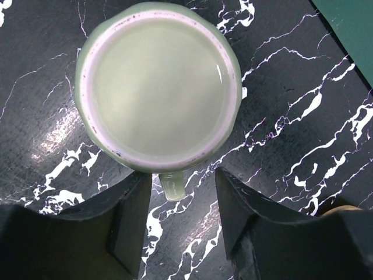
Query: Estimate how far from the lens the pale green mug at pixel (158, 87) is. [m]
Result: 0.096 m
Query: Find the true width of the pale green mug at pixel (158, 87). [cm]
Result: 7.3 cm
